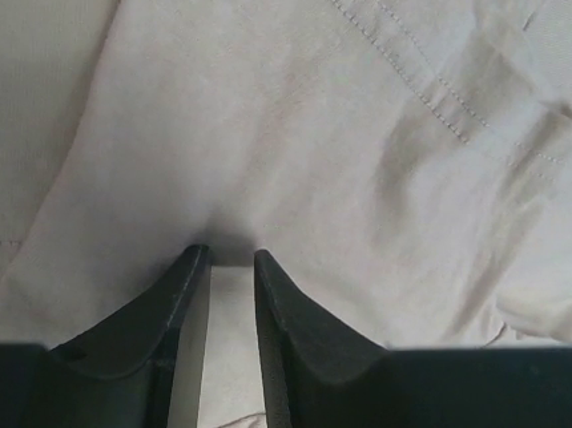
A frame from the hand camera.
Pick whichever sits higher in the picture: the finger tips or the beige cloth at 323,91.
The beige cloth at 323,91.
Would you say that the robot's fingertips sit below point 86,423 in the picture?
No.
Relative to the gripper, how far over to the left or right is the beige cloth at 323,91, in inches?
Right by 1 in.
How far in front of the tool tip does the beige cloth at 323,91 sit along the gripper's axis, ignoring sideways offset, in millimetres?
About 30 mm.
